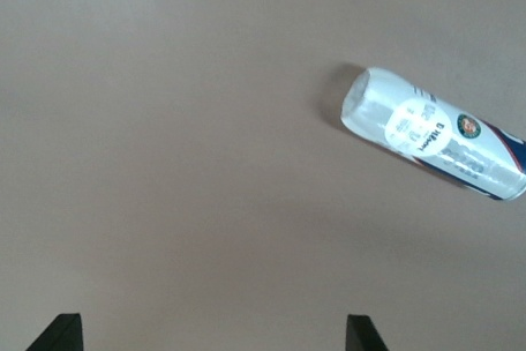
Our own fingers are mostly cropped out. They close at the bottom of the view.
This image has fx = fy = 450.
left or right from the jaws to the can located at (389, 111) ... right
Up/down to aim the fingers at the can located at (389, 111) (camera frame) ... up
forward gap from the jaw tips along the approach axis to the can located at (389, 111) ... 30.7cm
